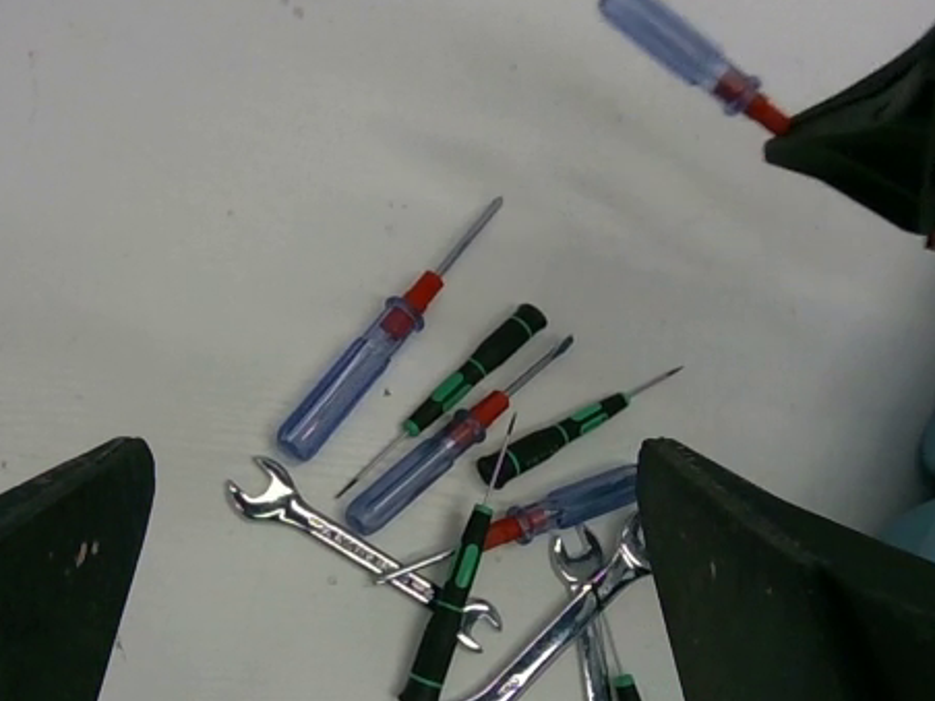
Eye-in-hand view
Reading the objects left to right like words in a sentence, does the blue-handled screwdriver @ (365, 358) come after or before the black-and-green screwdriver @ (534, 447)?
before
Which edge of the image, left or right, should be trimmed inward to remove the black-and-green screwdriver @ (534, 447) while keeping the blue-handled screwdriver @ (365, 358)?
right
